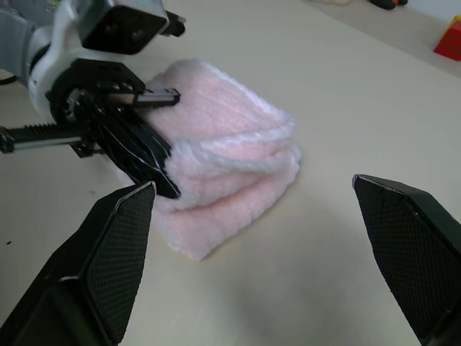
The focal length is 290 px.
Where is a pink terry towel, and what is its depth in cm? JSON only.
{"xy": [231, 196], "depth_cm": 21.2}
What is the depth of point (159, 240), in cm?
20.0
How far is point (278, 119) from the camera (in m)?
0.224
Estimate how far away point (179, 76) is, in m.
0.243
